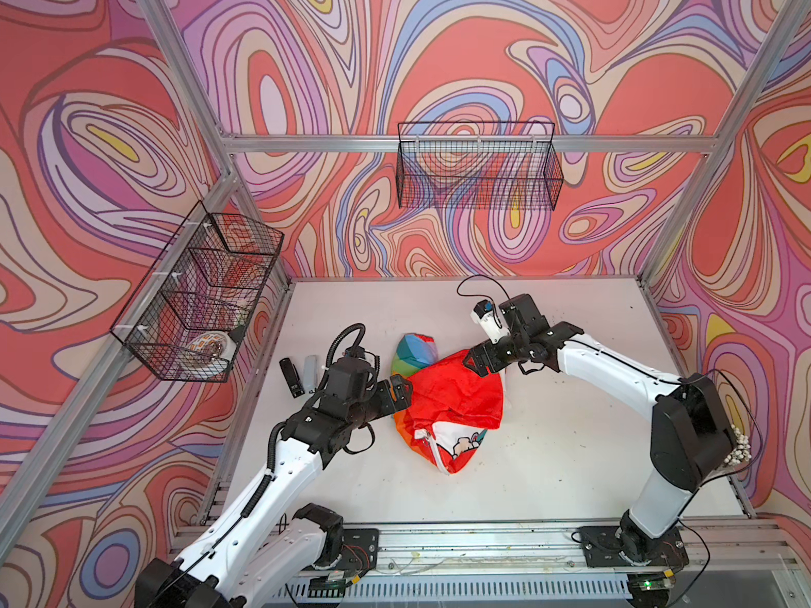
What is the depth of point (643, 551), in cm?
65.9
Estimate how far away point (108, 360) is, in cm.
59.2
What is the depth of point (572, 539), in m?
0.746
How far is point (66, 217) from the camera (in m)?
0.553
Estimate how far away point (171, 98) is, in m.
0.767
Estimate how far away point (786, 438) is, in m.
0.746
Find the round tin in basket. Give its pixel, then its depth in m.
(211, 350), 0.717 m
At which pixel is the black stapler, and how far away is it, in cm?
(291, 375), 96.6 cm
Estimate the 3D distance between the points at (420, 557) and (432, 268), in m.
0.806
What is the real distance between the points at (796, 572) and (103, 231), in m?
1.393
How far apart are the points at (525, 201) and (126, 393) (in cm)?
98.8
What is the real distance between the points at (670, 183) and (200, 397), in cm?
128.8
